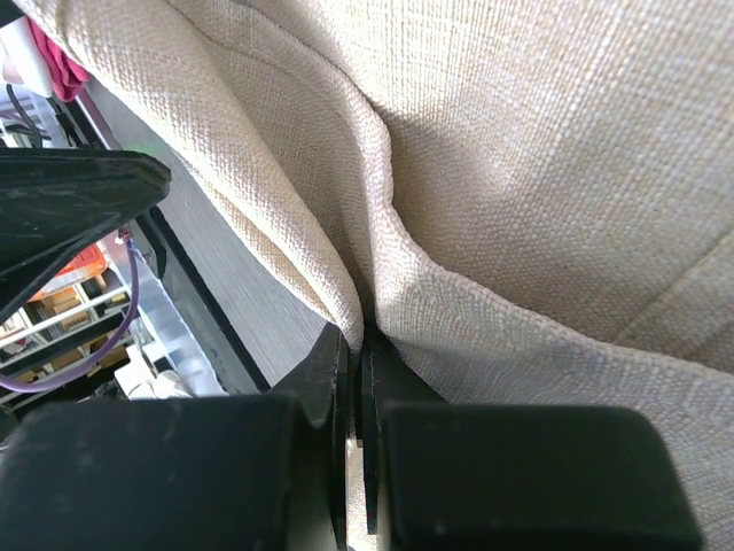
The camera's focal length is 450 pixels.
[INFO] camera depth of the napkin at (551, 172) (inches): 2.9
[INFO] range pixel (211, 356) to pixel (196, 165) (inches): 14.0
[INFO] the cloth at (404, 292) camera depth (inches): 3.8
[INFO] less depth (pixel (326, 158) vs pixel (458, 59)): pixel (458, 59)
[INFO] which farther pixel (418, 165) or pixel (438, 381): pixel (438, 381)
[INFO] pixel (196, 165) camera depth (inches): 4.2
[INFO] depth to pixel (645, 397) (inches): 2.8
